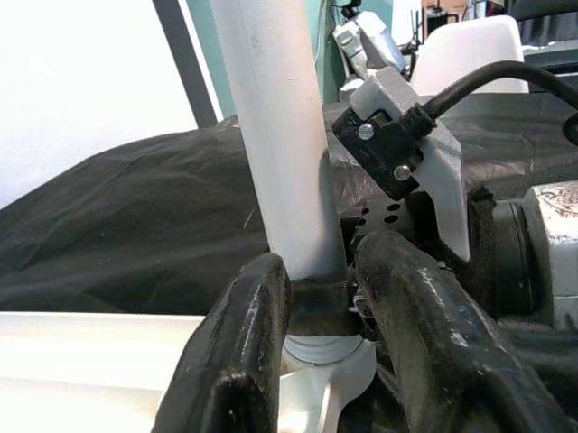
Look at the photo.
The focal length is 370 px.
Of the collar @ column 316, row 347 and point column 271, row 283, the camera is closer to point column 271, row 283.
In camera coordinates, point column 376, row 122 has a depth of 5 in.
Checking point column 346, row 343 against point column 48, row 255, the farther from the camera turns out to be point column 48, row 255.
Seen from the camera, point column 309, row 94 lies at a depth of 6 in.
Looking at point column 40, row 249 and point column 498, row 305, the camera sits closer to point column 498, row 305.
